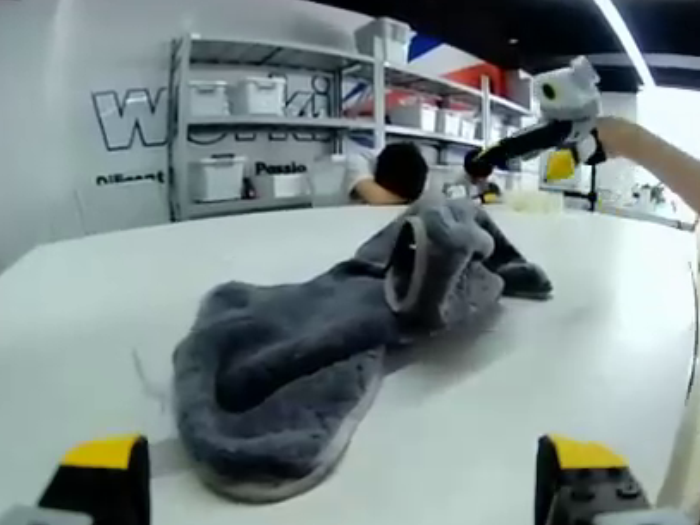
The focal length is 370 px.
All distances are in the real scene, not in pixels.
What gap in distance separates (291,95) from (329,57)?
21.00 inches

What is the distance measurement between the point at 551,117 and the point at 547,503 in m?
0.45

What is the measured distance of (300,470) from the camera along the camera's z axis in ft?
0.50

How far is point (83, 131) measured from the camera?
6.044 feet

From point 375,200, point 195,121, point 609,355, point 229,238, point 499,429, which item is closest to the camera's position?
point 499,429

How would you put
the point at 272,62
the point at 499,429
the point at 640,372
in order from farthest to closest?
the point at 272,62
the point at 640,372
the point at 499,429

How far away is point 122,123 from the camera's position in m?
2.01

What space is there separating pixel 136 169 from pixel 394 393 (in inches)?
100.16

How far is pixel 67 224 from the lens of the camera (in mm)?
1882

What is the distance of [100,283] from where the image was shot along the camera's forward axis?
46.9cm

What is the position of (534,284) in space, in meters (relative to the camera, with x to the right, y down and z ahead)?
(0.235, 0.027, 0.422)

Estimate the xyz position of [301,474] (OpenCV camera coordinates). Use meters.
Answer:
(-0.024, 0.102, 0.153)

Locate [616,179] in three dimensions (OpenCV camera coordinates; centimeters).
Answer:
(388.3, -126.3, 416.9)

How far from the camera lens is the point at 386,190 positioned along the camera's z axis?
61.45 inches

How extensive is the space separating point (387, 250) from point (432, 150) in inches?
147.17

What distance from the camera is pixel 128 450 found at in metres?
0.09

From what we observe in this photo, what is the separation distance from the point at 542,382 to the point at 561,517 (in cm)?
21.1

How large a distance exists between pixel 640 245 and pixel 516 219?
18.42 inches

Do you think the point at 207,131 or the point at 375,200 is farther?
the point at 207,131

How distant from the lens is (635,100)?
401.3 cm

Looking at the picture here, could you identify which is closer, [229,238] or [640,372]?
[640,372]

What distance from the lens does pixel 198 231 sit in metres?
0.94

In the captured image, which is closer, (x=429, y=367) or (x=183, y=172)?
(x=429, y=367)
